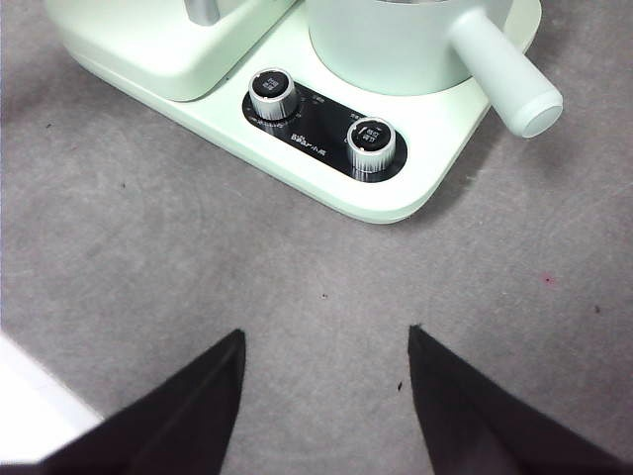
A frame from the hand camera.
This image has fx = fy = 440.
left-right and up-down from the tool axis to the steamer near <397, 46>: right 47 mm, up 82 mm
depth of the steamer near <397, 46>: 295 mm
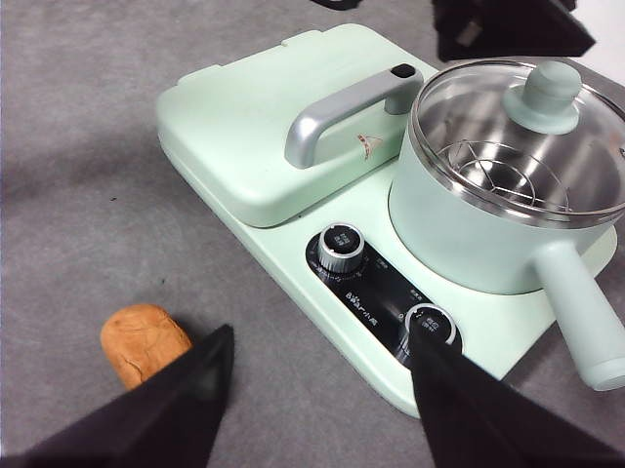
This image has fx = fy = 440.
left-right and up-down from the tool axis to the flat griddle near <272, 136>: left 39 mm, up 15 mm
depth of the flat griddle near <272, 136>: 362 mm
